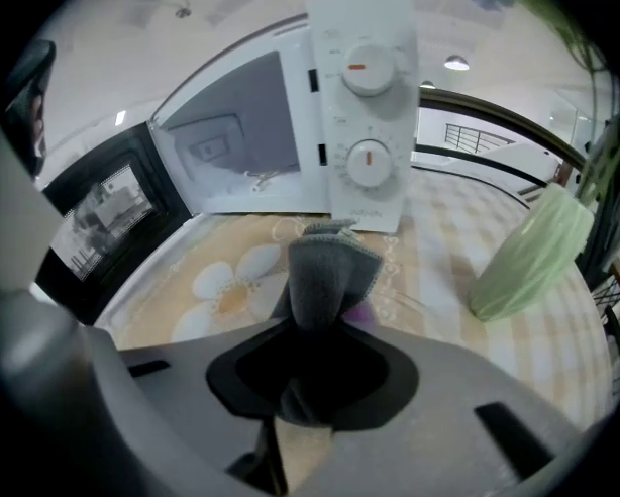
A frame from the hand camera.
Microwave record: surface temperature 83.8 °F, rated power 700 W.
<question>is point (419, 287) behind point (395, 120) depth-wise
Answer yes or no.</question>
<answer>yes</answer>
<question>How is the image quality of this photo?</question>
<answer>It is brightly lit but somewhat soft, with strong fisheye distortion and dark corners.</answer>
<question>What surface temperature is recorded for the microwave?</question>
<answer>The recorded surface temperature is 83.8 °F.</answer>
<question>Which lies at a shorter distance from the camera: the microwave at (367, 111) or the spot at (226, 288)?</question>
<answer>the microwave</answer>
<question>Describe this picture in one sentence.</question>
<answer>A gripper holds a dark grey cloth in front of an open white microwave on a table with a flowered and checked tablecloth, with a pale green vase to the right.</answer>
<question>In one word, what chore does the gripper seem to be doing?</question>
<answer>Cleaning</answer>
